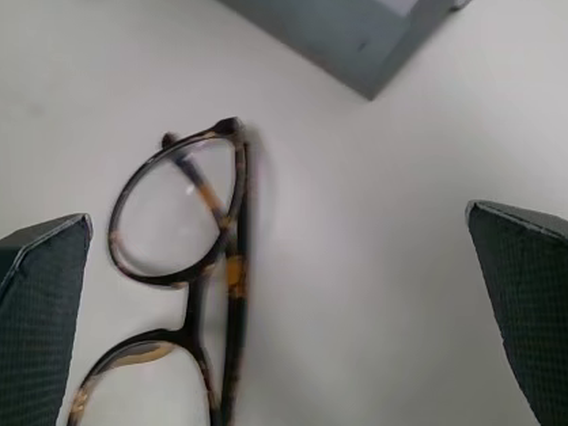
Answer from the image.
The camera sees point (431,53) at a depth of 20.9 cm.
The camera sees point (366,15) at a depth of 18.0 cm.
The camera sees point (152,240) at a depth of 16.7 cm.
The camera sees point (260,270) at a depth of 16.6 cm.
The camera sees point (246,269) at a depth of 16.5 cm.
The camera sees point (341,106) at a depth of 19.5 cm.
